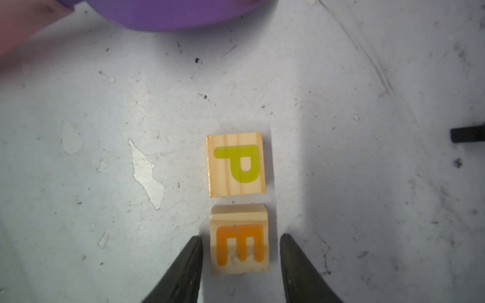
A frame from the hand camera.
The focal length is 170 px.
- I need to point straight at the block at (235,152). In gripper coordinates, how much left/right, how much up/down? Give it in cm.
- left 0.3 cm, then up 4.7 cm
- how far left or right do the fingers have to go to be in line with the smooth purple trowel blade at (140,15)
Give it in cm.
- left 4.3 cm
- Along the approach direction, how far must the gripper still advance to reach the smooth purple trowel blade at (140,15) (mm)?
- approx. 25 mm
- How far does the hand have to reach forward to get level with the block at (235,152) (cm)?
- approx. 1.5 cm
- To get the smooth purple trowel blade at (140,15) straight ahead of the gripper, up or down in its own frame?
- up
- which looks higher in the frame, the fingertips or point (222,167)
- point (222,167)
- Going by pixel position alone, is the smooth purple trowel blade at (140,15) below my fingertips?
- no
